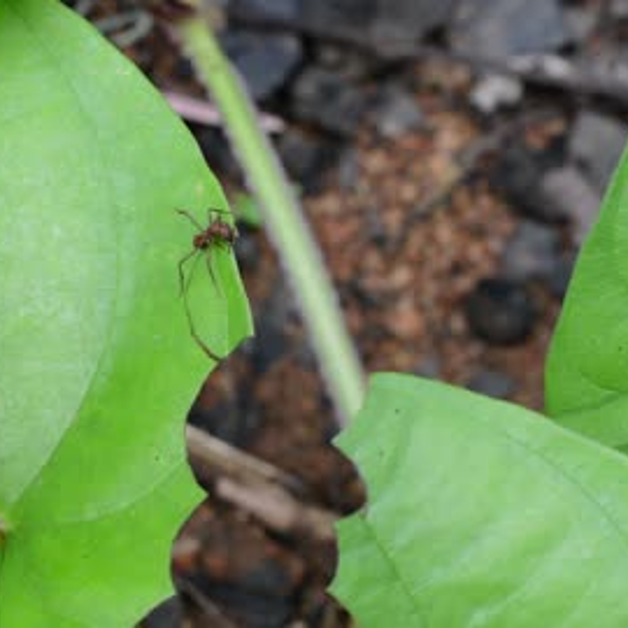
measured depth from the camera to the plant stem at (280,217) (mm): 299
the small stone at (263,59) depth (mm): 357
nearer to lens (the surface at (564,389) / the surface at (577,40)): surface at (564,389)
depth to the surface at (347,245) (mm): 355
